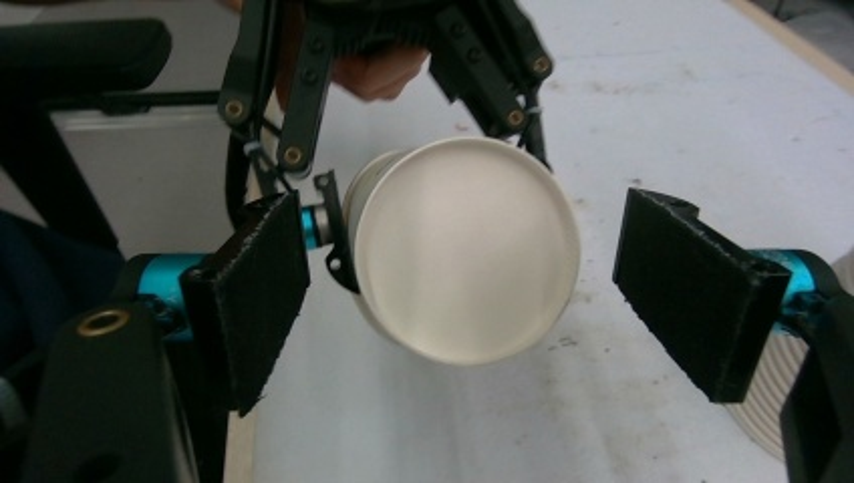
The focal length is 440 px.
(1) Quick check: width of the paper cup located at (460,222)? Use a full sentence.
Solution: The breadth of the paper cup located at (460,222) is about 4.8 cm.
